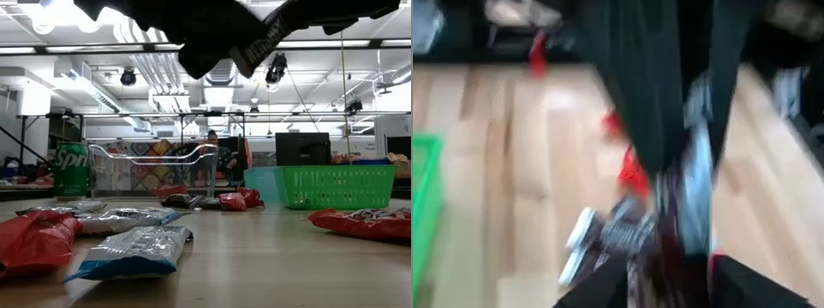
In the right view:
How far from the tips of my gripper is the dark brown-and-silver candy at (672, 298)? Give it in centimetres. about 0.8 cm
